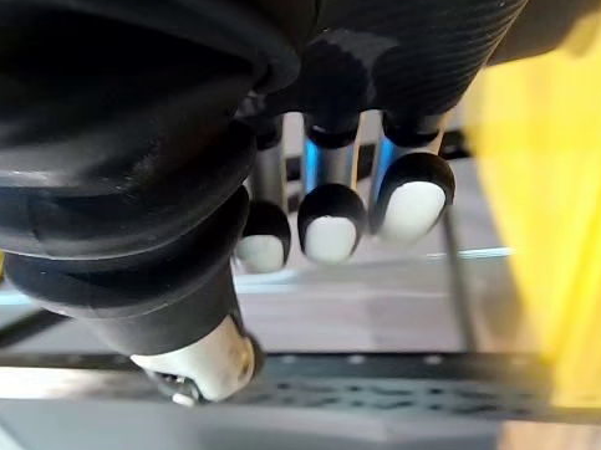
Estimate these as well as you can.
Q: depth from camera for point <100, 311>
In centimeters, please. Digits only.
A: 6.9
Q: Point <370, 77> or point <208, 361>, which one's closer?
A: point <370, 77>
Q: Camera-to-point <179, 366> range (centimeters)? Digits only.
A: 10.6
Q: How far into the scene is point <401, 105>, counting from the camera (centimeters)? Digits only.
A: 9.7
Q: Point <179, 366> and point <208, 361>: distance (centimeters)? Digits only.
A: 0.8
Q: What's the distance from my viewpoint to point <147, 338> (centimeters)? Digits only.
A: 8.9
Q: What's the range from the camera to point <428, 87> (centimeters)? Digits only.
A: 9.0
